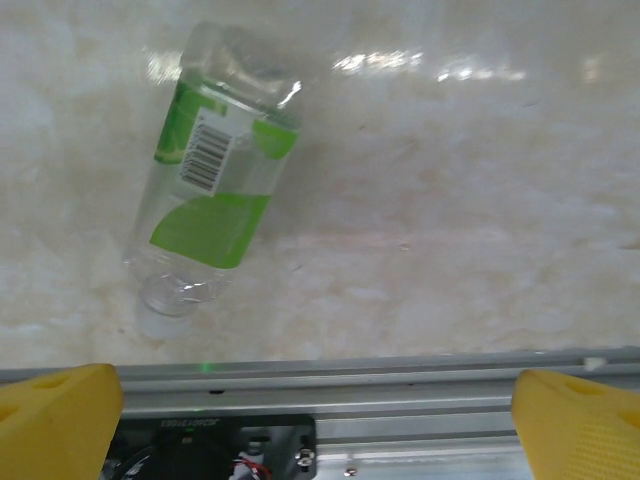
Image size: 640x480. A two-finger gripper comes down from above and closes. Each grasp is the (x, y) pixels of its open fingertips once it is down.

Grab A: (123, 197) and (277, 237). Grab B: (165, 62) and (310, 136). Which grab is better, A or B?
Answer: A

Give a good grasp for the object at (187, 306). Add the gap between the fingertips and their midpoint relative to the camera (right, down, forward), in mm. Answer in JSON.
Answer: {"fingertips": [[121, 223], [250, 271]], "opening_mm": 72, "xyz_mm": [-68, 3, 212]}

